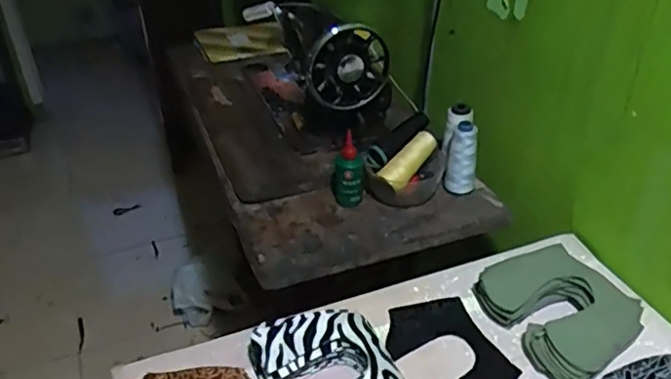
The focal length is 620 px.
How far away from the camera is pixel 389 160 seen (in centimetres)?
90.8

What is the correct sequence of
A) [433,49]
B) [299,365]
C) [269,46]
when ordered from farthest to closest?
[269,46]
[433,49]
[299,365]

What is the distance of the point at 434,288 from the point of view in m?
0.756

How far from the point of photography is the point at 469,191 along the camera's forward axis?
0.936 m

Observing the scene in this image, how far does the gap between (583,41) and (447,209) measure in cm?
29.7

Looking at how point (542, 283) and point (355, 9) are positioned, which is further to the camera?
point (355, 9)

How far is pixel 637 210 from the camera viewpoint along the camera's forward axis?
736 mm

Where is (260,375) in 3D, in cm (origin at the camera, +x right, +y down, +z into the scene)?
(-8.0, 19.8, 65.7)

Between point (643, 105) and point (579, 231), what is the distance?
0.200m

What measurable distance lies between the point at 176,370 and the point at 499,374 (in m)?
0.350

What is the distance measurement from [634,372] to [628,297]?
0.282ft

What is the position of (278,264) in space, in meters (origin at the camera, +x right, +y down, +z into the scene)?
(-0.076, 0.100, 0.826)

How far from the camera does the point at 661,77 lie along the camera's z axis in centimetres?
65.7

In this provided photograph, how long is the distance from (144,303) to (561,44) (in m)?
1.353

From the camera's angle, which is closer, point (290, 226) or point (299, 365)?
point (299, 365)

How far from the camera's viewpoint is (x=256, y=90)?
115.4 cm

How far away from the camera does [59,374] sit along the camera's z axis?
150.1cm

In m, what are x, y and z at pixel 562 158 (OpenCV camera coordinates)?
(0.300, -0.041, 0.815)

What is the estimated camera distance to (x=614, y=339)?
66.9cm

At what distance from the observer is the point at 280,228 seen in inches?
35.30

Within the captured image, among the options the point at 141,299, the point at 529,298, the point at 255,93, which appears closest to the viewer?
the point at 529,298

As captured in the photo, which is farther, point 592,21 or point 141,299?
point 141,299

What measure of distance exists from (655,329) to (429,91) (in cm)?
51.1
